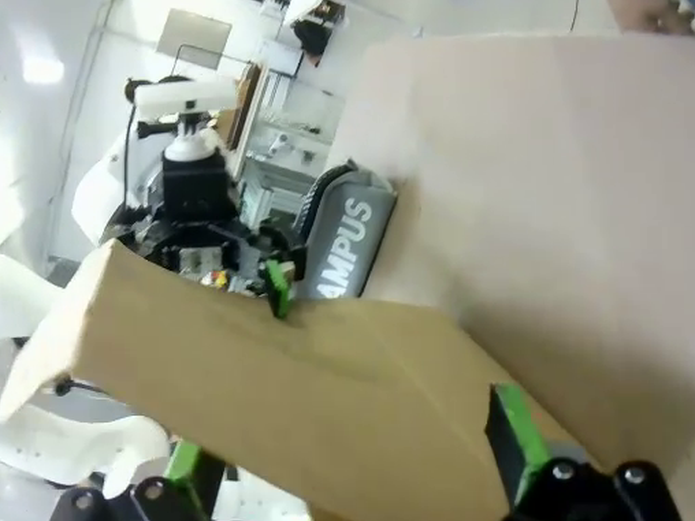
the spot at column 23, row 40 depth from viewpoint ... 2.855 metres
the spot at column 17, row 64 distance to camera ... 2.892 metres
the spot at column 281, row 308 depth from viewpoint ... 0.305 metres
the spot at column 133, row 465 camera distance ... 0.694 metres
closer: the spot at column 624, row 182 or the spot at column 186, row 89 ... The spot at column 624, row 182
